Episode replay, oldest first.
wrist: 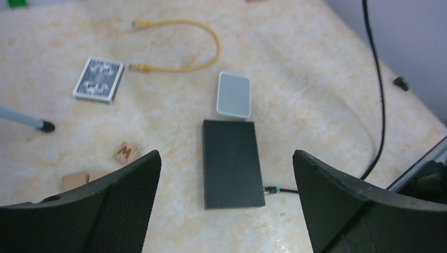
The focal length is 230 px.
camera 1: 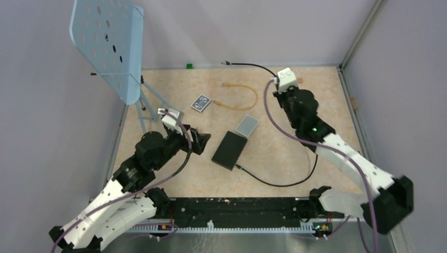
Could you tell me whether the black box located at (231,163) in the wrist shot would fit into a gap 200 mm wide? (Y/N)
Y

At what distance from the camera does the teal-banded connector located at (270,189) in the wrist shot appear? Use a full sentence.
Relative to the camera, the teal-banded connector located at (270,189) in the wrist shot sits at a depth of 402 mm.

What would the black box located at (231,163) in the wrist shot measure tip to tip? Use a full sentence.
The overall length of the black box located at (231,163) in the wrist shot works out to 154 mm.

